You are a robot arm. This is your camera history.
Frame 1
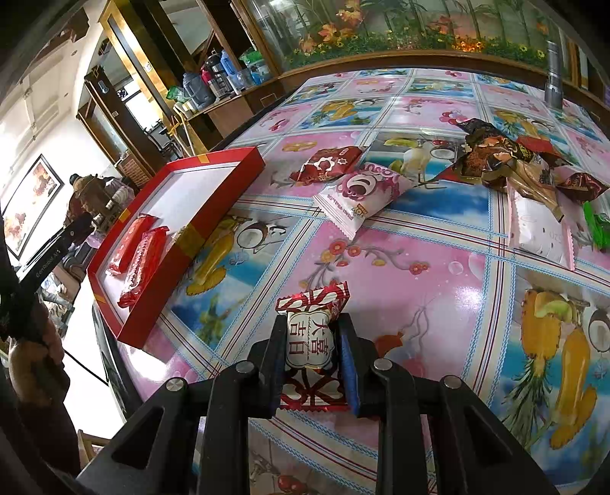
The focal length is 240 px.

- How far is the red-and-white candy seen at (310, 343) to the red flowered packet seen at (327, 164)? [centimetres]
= 14.9
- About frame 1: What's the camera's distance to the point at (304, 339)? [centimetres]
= 10.0
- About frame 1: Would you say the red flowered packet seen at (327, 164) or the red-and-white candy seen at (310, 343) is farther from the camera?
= red flowered packet
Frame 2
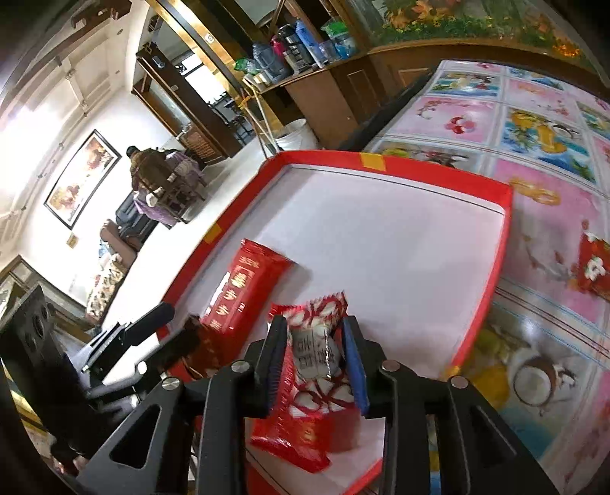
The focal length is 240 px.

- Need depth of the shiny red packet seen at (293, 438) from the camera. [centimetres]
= 9.8
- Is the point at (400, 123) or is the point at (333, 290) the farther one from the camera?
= point at (400, 123)
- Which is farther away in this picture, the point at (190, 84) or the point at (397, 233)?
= point at (190, 84)
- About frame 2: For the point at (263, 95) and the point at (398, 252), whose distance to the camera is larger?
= point at (263, 95)
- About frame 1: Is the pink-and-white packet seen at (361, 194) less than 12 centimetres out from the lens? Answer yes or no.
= no
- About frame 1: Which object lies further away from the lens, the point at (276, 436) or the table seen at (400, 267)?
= table seen at (400, 267)
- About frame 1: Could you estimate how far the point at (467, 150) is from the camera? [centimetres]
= 15.0
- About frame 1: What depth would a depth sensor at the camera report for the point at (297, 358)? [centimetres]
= 9.6
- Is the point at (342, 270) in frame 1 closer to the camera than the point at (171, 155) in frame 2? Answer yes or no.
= yes
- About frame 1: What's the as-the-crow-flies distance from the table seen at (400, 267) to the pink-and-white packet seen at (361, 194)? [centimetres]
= 5.6
